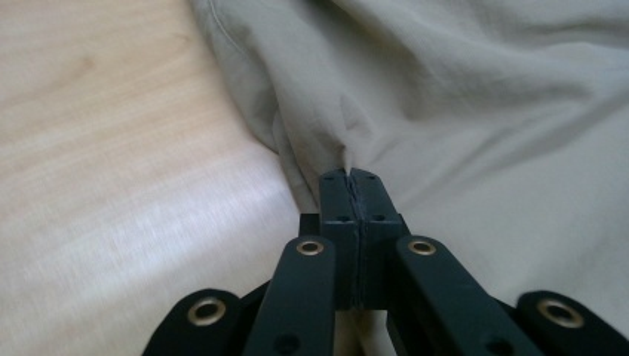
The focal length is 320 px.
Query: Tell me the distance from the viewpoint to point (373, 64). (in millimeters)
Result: 139
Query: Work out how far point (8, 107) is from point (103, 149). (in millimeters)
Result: 42
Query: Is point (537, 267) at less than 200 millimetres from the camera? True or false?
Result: True.
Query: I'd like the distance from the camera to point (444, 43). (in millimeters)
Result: 136
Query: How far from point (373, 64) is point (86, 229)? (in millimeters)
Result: 126
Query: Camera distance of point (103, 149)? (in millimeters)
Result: 123
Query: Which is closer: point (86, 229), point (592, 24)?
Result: point (86, 229)
